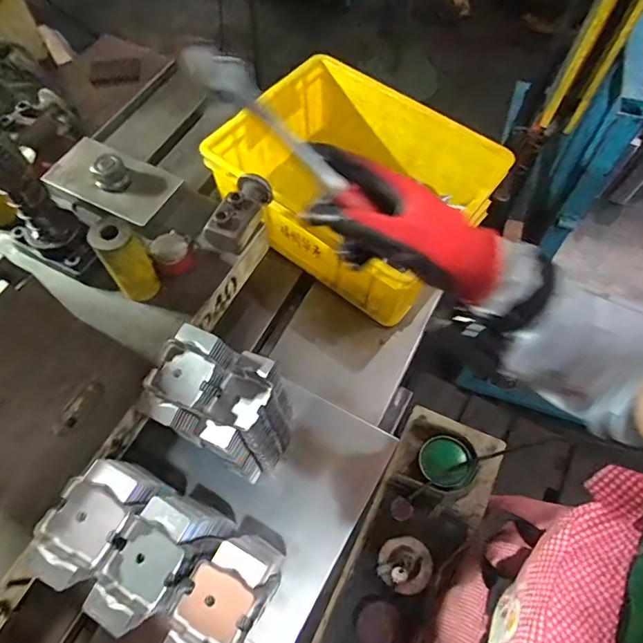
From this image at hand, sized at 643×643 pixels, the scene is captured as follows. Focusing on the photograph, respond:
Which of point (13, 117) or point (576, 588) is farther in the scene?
point (13, 117)

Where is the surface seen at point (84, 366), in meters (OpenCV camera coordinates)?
(-0.244, 0.047, 0.494)

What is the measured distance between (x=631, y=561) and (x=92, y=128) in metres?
0.94

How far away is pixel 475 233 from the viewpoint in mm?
354

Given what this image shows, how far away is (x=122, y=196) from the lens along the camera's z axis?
55.8 centimetres

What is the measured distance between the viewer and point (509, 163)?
25.13 inches

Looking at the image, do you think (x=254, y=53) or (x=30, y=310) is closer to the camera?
(x=30, y=310)

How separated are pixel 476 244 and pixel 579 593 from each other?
0.733ft

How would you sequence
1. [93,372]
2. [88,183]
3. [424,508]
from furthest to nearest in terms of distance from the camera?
[424,508] > [88,183] > [93,372]

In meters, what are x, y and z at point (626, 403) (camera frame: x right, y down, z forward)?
(0.243, 0.065, 0.382)

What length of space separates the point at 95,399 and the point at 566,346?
16.95 inches

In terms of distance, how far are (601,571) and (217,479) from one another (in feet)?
1.34

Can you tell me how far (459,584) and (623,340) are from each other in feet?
0.92

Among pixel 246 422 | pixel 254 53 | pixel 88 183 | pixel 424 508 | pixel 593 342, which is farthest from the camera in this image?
pixel 254 53

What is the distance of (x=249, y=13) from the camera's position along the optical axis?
1886mm

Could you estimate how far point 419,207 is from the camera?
345 mm

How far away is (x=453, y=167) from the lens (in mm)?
704

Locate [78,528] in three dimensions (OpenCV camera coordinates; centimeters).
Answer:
(-19.1, 16.3, 37.9)

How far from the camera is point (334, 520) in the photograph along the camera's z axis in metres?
0.54

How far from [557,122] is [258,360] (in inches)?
25.30

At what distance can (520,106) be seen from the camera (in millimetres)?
1382

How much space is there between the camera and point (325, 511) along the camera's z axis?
0.55m

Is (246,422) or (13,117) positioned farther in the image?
(13,117)
